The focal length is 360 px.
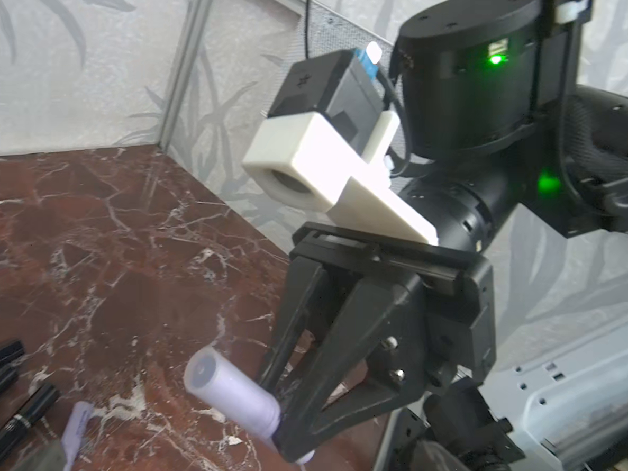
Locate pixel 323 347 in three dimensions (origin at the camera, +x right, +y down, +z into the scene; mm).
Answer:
(3, 46, 156)

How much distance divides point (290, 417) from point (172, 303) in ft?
1.25

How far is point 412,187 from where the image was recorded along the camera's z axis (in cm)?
22.3

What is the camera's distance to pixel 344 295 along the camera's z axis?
0.612 feet

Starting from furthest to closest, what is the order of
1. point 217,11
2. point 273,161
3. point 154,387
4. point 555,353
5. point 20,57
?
point 217,11 → point 20,57 → point 555,353 → point 154,387 → point 273,161

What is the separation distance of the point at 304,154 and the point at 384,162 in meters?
0.05

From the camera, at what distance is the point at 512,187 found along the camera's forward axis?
22.7 cm

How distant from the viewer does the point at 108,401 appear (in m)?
0.32

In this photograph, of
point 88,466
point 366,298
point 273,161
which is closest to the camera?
point 273,161

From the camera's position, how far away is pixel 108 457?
28.8cm

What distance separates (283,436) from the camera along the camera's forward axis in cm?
14.5

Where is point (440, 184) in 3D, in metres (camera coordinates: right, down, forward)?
(0.065, -0.025, 0.217)

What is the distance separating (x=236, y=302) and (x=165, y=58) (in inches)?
22.18

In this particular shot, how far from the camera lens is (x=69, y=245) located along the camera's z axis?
0.45 meters

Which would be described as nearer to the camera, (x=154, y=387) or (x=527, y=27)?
(x=527, y=27)

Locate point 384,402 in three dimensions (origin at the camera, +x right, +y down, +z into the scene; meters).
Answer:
(0.031, 0.073, 0.172)

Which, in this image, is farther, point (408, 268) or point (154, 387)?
point (154, 387)

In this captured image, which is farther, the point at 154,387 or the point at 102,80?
the point at 102,80

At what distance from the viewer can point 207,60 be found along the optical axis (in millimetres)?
802

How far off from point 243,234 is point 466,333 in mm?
594

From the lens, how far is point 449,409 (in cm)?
42.1

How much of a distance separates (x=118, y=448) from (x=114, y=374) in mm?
77

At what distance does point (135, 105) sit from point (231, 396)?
812 millimetres
